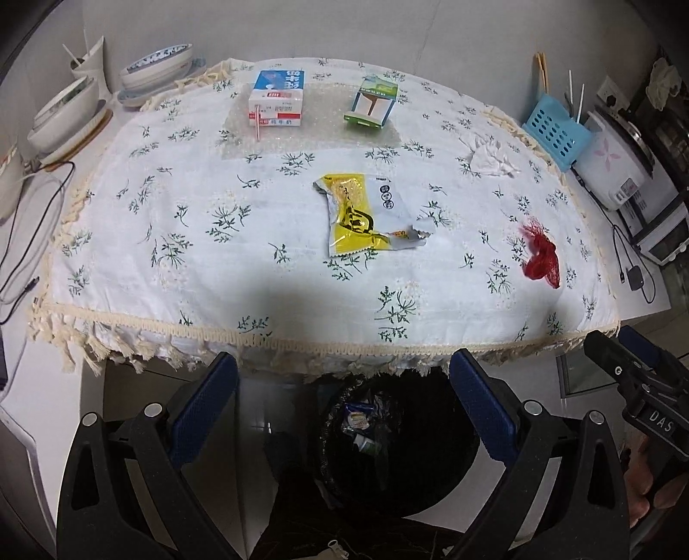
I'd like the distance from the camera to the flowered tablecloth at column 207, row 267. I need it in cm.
19.7 centimetres or so.

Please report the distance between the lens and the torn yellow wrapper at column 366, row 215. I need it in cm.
About 23.1 centimetres from the camera.

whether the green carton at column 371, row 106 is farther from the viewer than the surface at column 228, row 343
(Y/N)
Y.

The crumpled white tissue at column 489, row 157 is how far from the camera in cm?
Roughly 31.0 centimetres.

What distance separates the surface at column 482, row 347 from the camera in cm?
Its depth is about 21.2 centimetres.

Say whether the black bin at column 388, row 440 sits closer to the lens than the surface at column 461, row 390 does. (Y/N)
N.

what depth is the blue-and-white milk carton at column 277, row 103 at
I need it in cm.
The camera is 25.1 centimetres from the blue-and-white milk carton at column 277, row 103.

